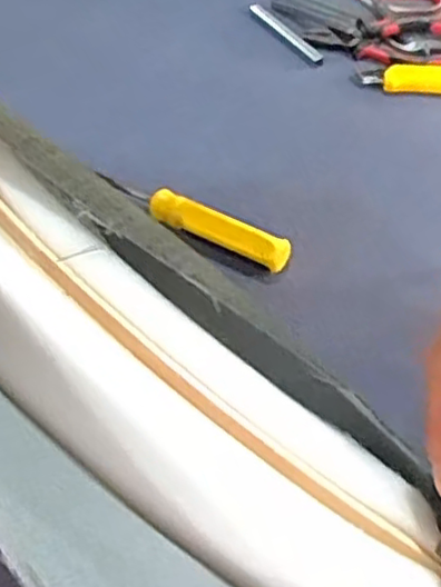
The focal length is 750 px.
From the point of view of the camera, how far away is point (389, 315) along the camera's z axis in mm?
566

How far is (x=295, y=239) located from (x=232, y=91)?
19.4 centimetres

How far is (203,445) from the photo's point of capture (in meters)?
0.28

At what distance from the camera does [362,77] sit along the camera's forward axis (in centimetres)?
70.3

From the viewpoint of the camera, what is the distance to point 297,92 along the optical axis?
70.1 cm

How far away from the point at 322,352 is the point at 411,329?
73 mm

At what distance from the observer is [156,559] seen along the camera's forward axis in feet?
0.91

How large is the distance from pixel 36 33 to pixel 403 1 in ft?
1.20

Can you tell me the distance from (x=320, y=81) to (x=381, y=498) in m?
0.52

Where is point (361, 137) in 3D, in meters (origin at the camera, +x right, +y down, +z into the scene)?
(0.126, -0.137, 0.663)

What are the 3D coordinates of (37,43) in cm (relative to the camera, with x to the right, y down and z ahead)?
(-17.0, -23.5, 76.6)

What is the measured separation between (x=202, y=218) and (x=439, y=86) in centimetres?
28.0

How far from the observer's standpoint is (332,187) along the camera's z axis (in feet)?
2.06

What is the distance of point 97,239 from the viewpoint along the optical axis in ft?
1.03

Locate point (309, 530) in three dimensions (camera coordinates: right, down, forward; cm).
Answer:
(3.2, 8.5, 26.1)

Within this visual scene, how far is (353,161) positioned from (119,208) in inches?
14.48

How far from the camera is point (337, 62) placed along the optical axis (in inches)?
28.37

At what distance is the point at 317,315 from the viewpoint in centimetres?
56.3
